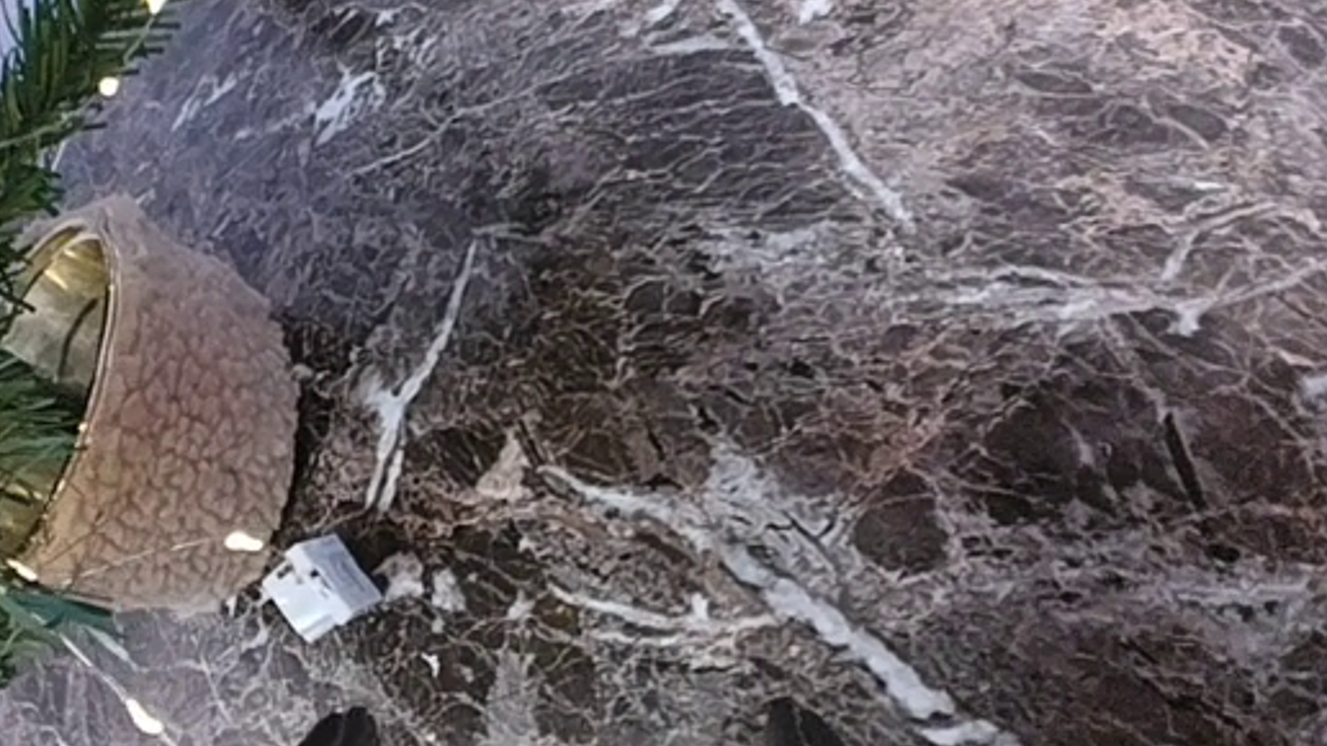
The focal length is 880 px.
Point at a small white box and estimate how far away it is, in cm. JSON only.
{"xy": [320, 585], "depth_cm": 16.8}
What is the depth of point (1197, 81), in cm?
13.2
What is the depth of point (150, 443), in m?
0.175
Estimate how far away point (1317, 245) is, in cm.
11.1
